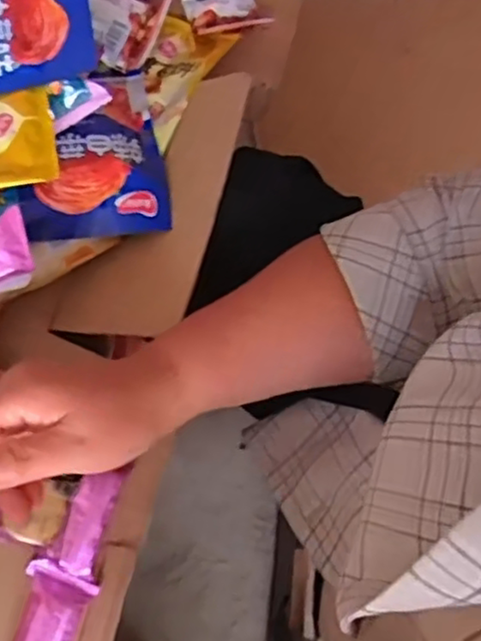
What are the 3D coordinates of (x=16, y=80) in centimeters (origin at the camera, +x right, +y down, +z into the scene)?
(-15.8, -17.0, 45.8)

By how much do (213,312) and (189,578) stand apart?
600 millimetres

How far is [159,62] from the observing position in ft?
1.830

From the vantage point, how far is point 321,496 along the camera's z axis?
46.0 cm

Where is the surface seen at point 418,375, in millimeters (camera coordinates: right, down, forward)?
(87, 26, 367)

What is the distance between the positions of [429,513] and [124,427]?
0.498ft

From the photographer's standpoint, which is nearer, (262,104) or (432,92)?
(262,104)

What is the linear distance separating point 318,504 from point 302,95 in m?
1.017

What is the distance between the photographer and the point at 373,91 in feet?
4.334

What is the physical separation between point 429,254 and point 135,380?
0.192m

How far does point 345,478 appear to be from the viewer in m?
0.451

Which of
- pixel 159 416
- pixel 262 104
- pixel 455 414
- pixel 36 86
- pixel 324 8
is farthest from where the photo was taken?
pixel 324 8

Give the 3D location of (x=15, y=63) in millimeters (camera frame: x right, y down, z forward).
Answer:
(-160, -183, 459)

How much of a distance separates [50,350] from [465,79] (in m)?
1.094

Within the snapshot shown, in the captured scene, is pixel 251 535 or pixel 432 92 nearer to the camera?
pixel 251 535

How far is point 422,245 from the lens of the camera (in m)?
0.434

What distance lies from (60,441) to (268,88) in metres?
0.379

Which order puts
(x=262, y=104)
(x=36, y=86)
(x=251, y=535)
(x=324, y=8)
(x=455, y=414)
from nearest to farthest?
(x=455, y=414) → (x=36, y=86) → (x=262, y=104) → (x=251, y=535) → (x=324, y=8)

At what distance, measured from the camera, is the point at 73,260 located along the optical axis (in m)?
0.478

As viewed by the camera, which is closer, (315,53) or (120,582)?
(120,582)

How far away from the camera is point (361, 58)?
127.6 centimetres

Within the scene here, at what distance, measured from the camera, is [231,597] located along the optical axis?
926 millimetres

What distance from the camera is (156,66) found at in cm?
55.7
